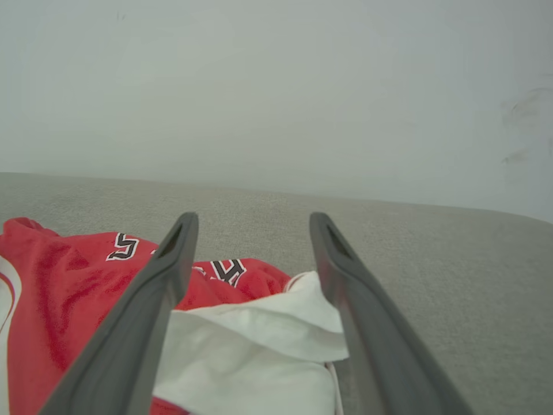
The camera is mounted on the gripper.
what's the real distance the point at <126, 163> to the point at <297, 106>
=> around 42.6 centimeters
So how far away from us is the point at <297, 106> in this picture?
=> around 55.3 centimeters
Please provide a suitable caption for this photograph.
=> A gripper is positioned over a crumpled red and white garment on a grey surface.
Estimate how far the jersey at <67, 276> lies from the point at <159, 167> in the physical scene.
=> around 49.8 centimeters
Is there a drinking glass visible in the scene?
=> No, there is none.
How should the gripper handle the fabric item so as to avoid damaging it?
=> It should pinch a fold of the cloth gently and lift it slowly, without pulling sharply.
